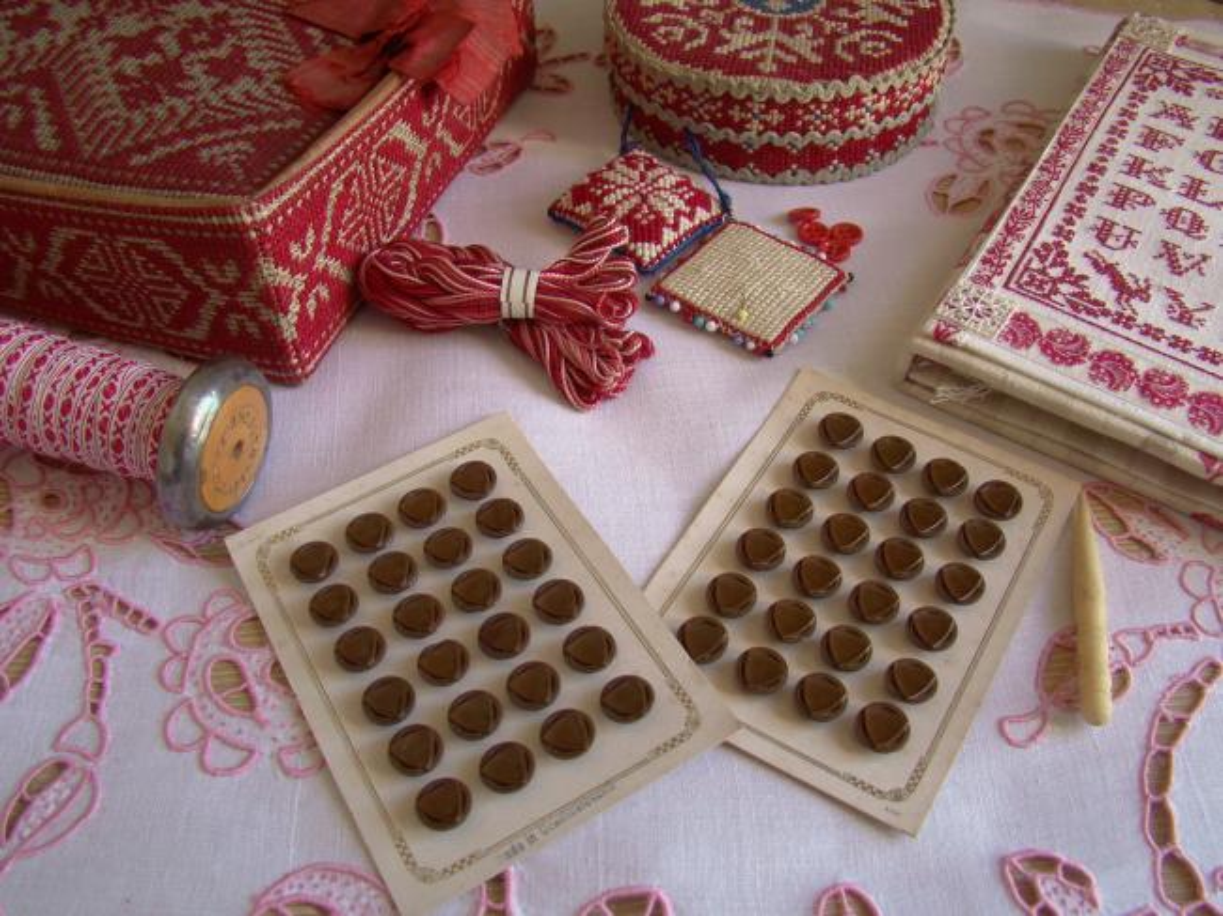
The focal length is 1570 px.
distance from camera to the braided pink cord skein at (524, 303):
448mm
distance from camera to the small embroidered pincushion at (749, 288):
468mm
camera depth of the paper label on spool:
409mm
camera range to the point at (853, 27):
493mm
